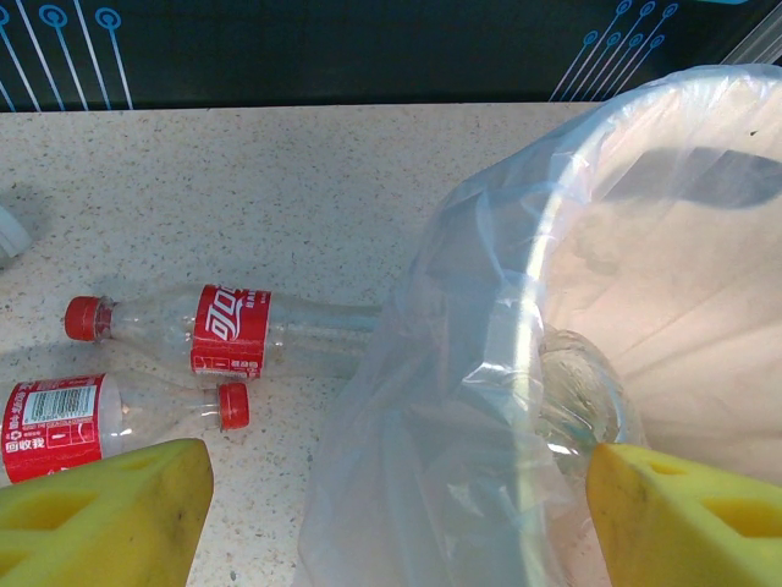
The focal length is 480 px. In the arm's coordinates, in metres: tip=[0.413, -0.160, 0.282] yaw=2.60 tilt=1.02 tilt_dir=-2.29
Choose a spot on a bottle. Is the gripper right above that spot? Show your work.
Bottle: at (199, 329)
Where the gripper would land: (285, 534)
Gap right in the picture: about -0.073 m
Gap up in the picture: about 0.114 m
Picture right, in the arm's axes = (cos(yaw), sin(yaw)) = (cos(2.60), sin(2.60)) = (-0.857, 0.516)
Picture up, in the arm's axes = (-sin(yaw), cos(yaw)) = (-0.516, -0.857)
Move = gap right * picture right + gap up * picture up = -0.073 * (-0.857, 0.516) + 0.114 * (-0.516, -0.857) = (0.004, -0.135) m
New position = tip + move = (0.413, -0.160) + (0.004, -0.135) = (0.417, -0.295) m
Length of the move = sqrt(0.004^2 + (-0.135)^2) = 0.135 m
Lined up (within 0.02 m)? 0.135 >= 0.02, so no
